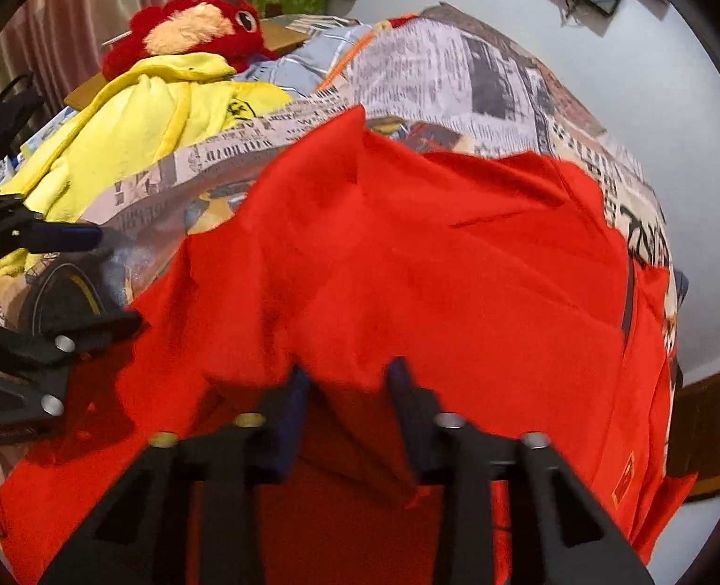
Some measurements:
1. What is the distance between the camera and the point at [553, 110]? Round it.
13 in
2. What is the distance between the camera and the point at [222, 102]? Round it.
9 in
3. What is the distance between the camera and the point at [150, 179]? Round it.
6 in
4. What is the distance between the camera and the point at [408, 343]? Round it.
5 in
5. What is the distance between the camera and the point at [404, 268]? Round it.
6 in
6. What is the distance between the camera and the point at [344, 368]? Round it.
4 in
